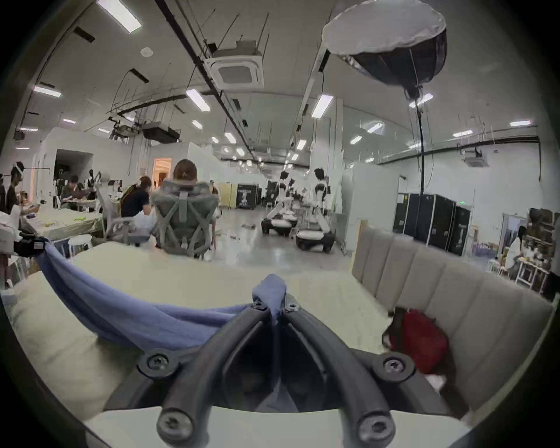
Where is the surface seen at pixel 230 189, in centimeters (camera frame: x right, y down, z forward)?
(-224.2, -157.5, 719.2)

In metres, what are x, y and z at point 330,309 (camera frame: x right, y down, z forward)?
(0.219, 0.375, 0.648)

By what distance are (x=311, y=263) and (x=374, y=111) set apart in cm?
667.5

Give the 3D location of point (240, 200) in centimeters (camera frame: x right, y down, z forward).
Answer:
(-177.2, -105.6, 729.1)

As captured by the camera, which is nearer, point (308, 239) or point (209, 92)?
point (308, 239)

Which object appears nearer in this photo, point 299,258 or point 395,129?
point 299,258

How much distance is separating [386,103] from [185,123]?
8558mm

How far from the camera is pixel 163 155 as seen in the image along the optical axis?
580.6cm

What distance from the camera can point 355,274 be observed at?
3.135ft

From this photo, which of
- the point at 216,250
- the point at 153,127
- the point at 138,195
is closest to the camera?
the point at 138,195

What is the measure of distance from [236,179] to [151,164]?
4305 millimetres

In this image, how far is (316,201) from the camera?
2.814 metres

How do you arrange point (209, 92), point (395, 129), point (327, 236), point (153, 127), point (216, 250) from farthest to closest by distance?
1. point (395, 129)
2. point (153, 127)
3. point (209, 92)
4. point (327, 236)
5. point (216, 250)

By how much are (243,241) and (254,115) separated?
20.847ft

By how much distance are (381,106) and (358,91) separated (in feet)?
4.051

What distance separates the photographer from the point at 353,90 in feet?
13.379

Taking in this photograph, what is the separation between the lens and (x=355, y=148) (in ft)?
21.760

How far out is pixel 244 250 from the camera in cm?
267.2

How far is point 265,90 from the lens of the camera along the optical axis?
4902 mm

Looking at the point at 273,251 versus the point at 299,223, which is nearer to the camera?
the point at 273,251

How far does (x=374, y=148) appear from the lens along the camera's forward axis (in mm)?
6628

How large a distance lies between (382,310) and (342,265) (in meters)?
1.812

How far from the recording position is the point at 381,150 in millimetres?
6604
